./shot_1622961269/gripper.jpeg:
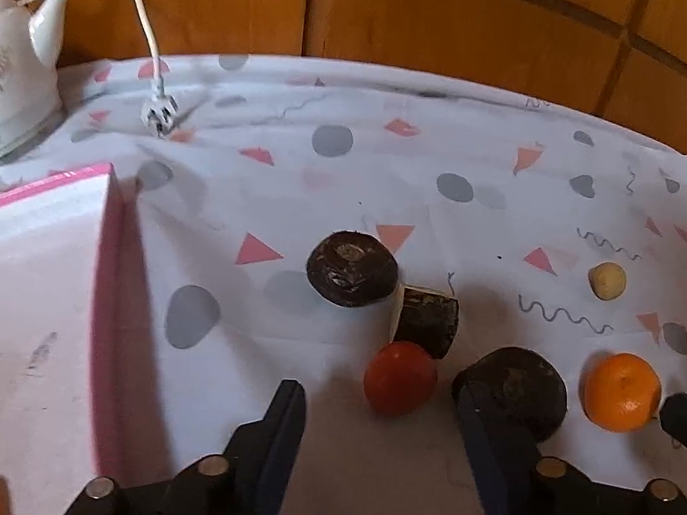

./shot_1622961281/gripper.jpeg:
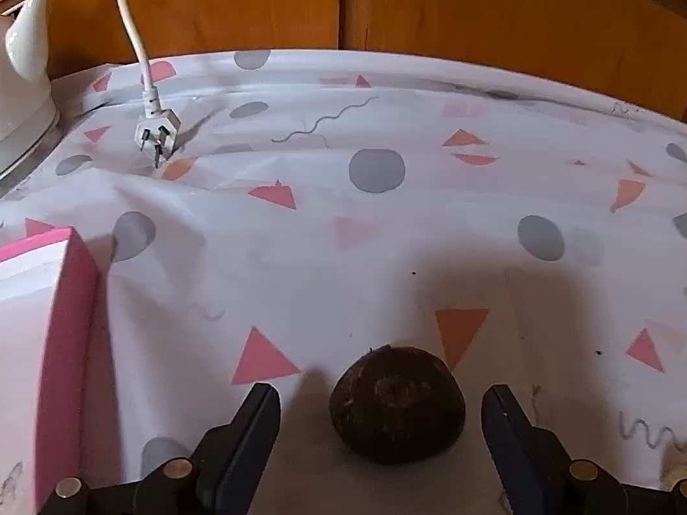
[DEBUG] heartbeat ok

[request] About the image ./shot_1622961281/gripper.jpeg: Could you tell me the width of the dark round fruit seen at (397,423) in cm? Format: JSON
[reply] {"result_cm": 4.3}
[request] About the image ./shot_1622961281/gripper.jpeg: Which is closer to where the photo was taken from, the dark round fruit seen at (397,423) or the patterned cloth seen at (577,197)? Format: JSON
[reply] {"result": "dark round fruit"}
